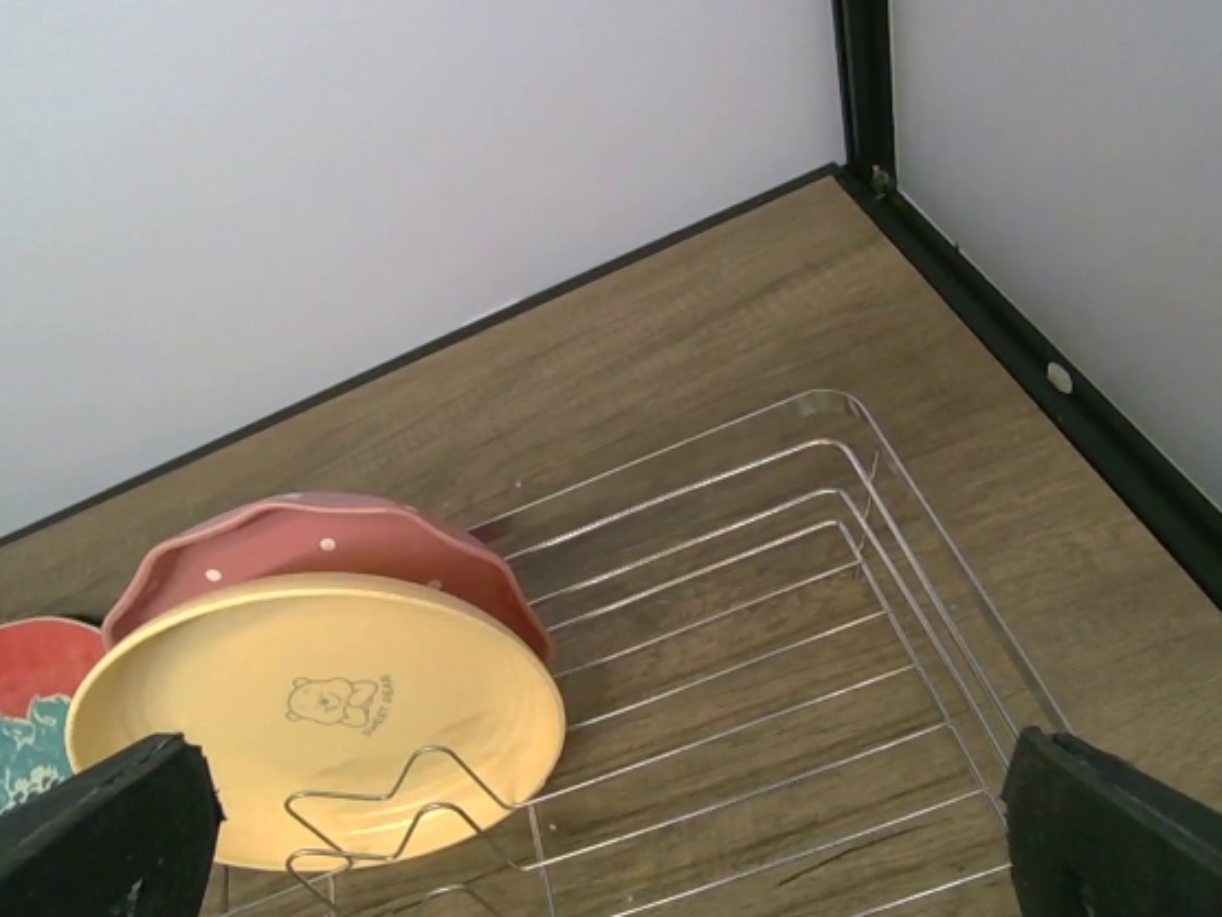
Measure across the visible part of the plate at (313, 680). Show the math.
Real size ≈ 19.0 cm
Opposite edges: (69, 742), (560, 698)
Size in the image = √((560 − 69)² + (742 − 698)²) = 493 px
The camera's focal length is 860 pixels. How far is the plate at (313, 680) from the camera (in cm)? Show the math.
Distance from the camera = focal length × real size / size in the image = 860 × 19.0 / 493 = 33.1 cm
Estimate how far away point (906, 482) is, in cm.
47.6
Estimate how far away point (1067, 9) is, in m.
0.416
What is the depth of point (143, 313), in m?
0.633
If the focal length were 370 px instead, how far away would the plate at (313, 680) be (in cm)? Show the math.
Distance from the camera = focal length × real size / size in the image = 370 × 19.0 / 493 = 14.3 cm
